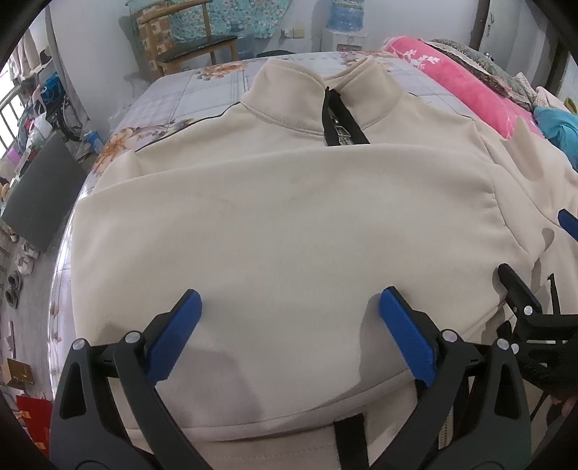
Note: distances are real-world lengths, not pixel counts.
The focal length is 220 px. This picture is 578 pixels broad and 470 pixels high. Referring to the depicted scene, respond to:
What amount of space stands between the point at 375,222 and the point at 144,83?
1815mm

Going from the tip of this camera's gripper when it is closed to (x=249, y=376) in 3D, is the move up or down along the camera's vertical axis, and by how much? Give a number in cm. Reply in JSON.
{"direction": "down", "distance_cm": 3.1}

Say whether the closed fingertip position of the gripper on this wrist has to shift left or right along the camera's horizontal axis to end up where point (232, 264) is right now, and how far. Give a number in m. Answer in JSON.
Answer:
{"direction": "left", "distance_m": 0.030}

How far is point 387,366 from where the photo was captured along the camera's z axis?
0.279 feet

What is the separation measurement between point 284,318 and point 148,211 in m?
0.11

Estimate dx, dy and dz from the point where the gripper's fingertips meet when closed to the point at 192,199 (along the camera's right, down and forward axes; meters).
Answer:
(-0.062, -0.055, 0.001)

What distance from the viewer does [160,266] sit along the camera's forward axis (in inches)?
4.33

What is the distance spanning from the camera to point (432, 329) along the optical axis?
66 millimetres

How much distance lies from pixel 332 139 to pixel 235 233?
0.12m

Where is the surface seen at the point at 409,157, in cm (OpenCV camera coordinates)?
(9.2, -5.6, 14.7)

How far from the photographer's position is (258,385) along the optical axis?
0.08 m

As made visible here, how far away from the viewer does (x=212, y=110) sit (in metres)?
0.23

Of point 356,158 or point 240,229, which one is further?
point 356,158

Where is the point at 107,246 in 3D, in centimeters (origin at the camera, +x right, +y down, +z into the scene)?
(-11.9, 1.0, 10.8)

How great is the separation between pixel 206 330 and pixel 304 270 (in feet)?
0.19

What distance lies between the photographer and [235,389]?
0.08 metres

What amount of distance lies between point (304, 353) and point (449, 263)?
0.322 ft

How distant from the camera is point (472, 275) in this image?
0.10 metres

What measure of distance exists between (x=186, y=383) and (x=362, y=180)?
0.16m

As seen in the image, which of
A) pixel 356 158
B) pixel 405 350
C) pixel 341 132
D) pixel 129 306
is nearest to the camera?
pixel 405 350

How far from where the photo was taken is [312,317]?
97 mm

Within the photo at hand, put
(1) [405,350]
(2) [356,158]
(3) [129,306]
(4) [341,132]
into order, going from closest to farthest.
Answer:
(1) [405,350], (3) [129,306], (2) [356,158], (4) [341,132]

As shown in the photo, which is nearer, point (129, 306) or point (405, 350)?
point (405, 350)

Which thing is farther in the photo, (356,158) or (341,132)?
(341,132)

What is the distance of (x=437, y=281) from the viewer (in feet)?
0.34

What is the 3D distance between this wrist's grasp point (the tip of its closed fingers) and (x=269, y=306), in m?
0.03

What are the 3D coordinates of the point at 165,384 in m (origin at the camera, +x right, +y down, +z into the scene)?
(-0.064, 0.079, 0.080)
